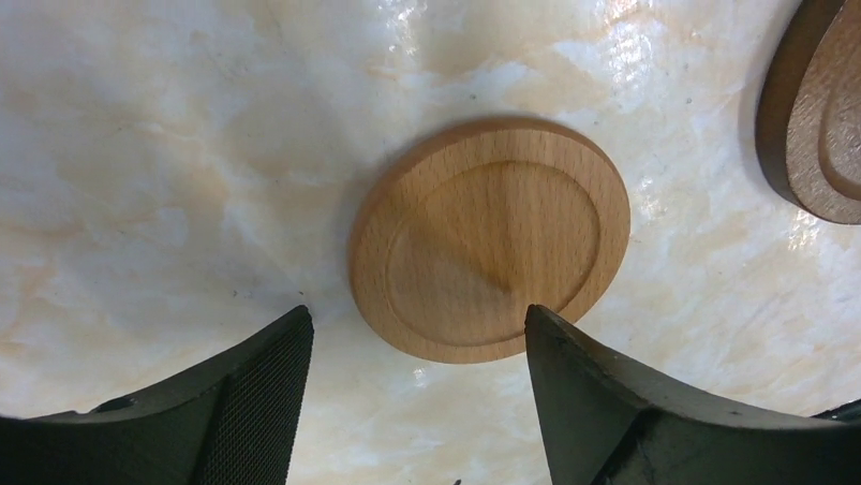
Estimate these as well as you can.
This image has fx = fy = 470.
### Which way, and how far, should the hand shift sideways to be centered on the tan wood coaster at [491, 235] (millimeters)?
right 22 mm

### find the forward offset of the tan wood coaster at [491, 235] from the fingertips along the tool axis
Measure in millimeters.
about 13 mm

